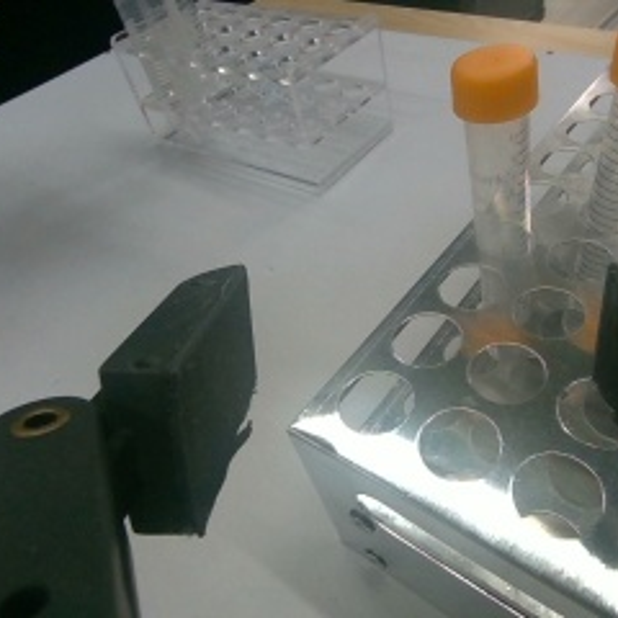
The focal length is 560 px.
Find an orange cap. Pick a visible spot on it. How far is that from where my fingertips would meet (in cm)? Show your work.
Where the fingertips would meet: pixel (429, 351), depth ~ 11.2 cm
Orange cap: pixel (493, 70), depth ~ 13.2 cm
Ahead = object depth - fingertip depth = 13.2 - 11.2 = 2.0 cm
Right of the fingertips ~ 1.7 cm
Down from the fingertips ~ -6.5 cm
Straight-line distance = sqrt(ahead**2 + right**2 + down**2) = sqrt(2.0**2 + 1.7**2 + (-6.5)**2) = 7.0 cm
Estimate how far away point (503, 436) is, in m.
0.128
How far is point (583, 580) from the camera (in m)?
0.107
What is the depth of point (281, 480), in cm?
20.9
